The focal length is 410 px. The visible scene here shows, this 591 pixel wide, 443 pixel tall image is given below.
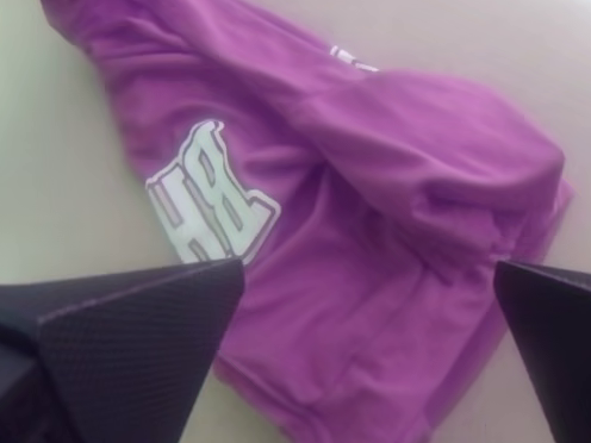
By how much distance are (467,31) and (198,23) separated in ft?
0.610

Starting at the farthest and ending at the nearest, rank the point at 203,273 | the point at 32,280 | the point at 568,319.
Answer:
the point at 32,280 > the point at 203,273 > the point at 568,319

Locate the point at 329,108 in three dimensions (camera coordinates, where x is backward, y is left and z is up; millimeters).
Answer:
(-200, -16, 56)

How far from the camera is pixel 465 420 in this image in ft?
0.653

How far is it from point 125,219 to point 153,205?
0.025 metres

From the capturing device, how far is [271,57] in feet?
0.807

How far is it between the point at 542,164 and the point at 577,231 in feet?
0.220

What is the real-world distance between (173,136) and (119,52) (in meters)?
0.088

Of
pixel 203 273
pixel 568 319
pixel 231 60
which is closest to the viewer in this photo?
pixel 568 319

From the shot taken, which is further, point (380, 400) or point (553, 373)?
point (380, 400)

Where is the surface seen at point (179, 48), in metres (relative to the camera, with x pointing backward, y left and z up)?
(-0.260, 0.085, 0.116)

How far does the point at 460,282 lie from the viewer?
0.615 ft

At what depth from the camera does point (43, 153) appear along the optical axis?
0.306m

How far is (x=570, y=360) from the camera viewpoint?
64mm

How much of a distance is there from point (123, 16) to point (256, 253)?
8.23 inches

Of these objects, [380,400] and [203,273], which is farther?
[380,400]

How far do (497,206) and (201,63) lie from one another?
0.202 m

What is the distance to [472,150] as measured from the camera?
0.178m

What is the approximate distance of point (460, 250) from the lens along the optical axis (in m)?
0.182

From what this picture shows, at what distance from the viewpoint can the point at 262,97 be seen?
0.759 feet

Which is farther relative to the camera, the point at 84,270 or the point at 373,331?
the point at 84,270

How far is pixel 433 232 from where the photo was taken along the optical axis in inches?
7.00

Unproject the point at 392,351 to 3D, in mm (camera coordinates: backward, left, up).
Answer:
(-180, -43, -61)
